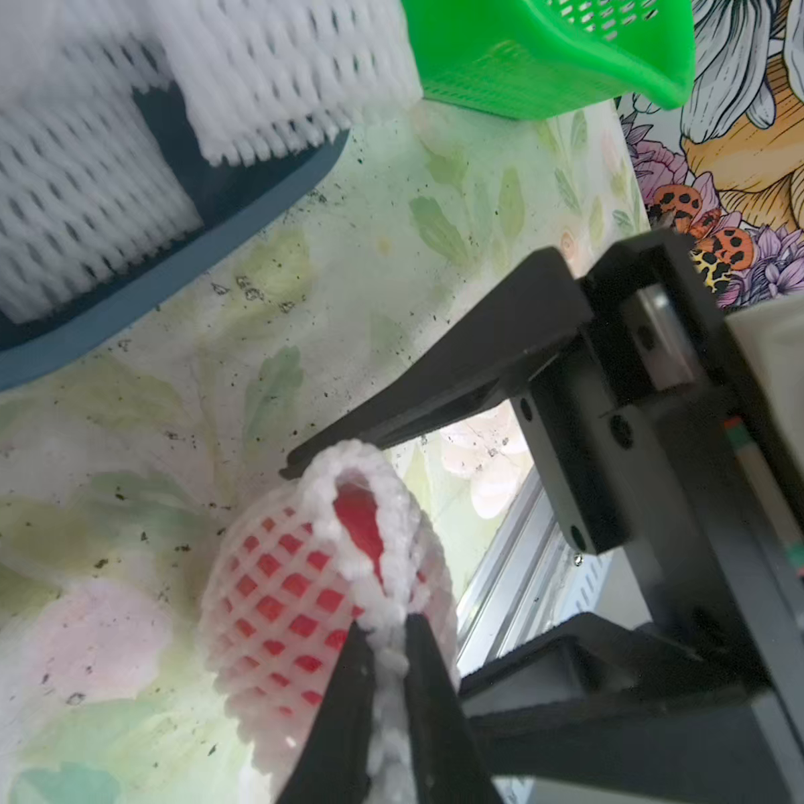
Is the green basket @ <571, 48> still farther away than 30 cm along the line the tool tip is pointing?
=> nope
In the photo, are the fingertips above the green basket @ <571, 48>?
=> nope
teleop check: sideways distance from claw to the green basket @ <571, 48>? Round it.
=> 0.07 m to the right
